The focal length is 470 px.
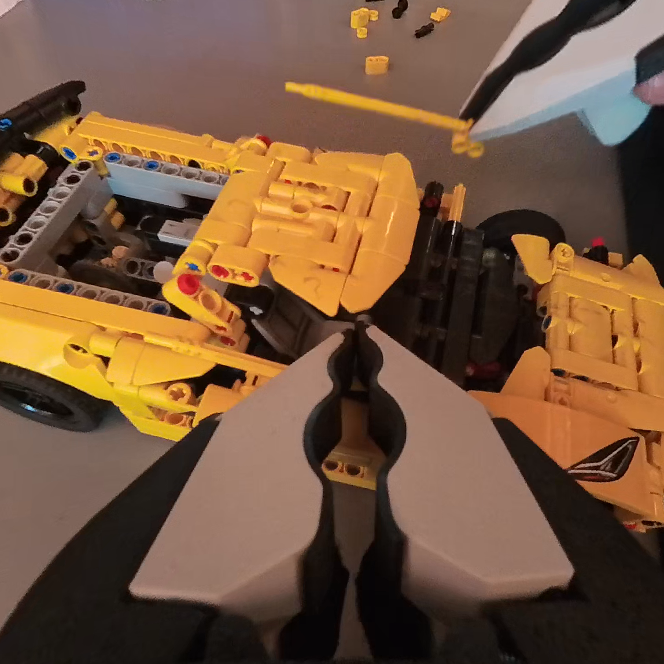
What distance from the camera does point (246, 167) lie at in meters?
0.16

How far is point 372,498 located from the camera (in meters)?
0.17

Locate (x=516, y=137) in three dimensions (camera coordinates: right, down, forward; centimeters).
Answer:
(11.5, -11.7, 29.1)

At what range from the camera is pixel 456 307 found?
15.5 cm

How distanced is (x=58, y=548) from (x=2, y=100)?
27.4cm

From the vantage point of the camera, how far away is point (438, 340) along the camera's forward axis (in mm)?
149

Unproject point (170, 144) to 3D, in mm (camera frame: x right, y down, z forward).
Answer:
(-61, -71, 195)

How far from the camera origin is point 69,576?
0.07 metres

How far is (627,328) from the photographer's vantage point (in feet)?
0.51

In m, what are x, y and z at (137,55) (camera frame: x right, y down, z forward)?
(-0.125, -0.179, 0.337)

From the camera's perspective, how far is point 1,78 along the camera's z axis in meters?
0.32

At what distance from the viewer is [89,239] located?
7.94 inches

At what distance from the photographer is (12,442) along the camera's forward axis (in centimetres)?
18.0
